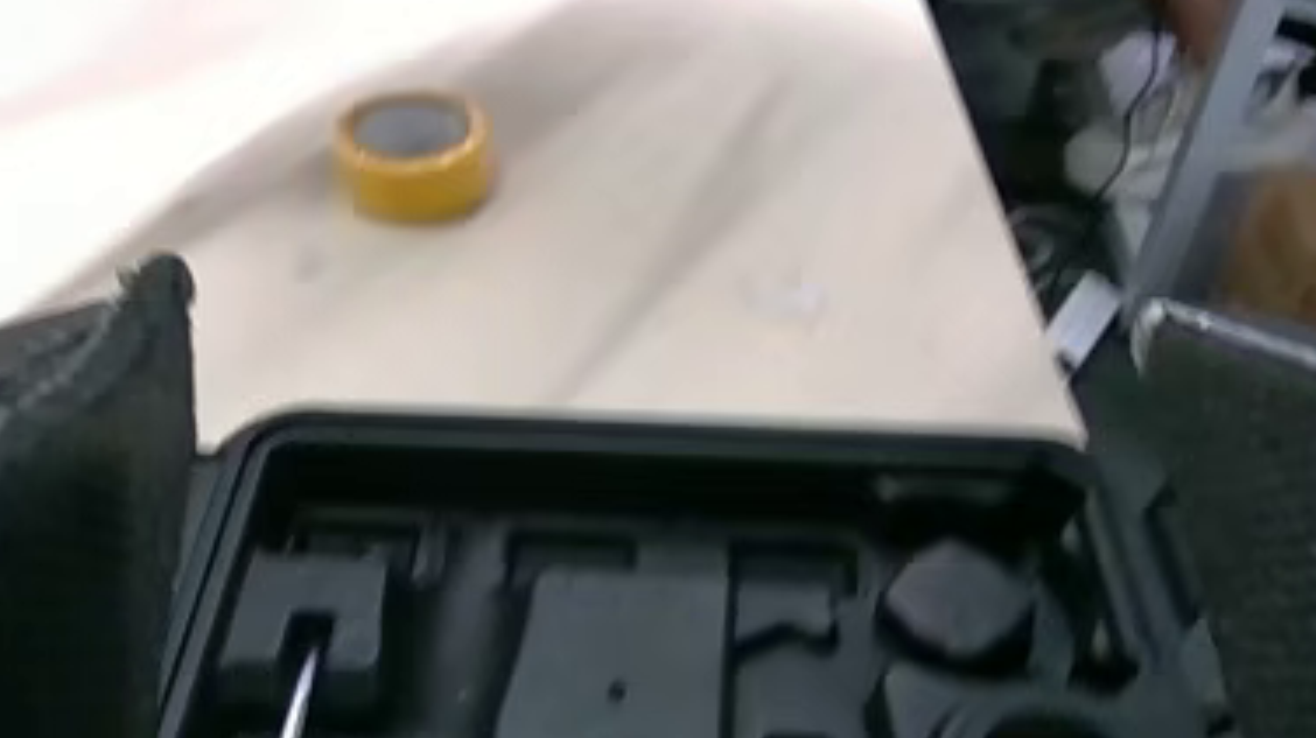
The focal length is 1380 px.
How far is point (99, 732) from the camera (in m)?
0.075
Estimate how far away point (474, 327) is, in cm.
35.9
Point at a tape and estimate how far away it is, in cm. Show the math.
Position in the image: (418, 145)
Edge pixels: (334, 157), (491, 157)
Span in the image = 491 - 334 = 157 px
Physical span ≈ 4.5 cm
Depth = focal length * physical span / span in the image = 1380 * 4.5 / 157 = 39.6 cm
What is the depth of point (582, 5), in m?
0.497
